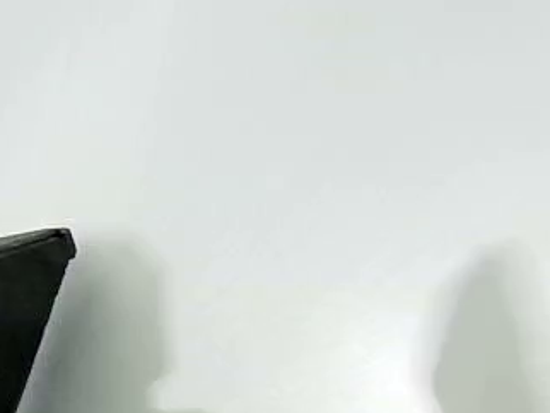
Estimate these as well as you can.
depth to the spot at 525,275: 117 mm
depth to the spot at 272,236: 120 mm
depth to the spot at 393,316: 114 mm
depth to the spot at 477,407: 108 mm
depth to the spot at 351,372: 110 mm
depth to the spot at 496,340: 112 mm
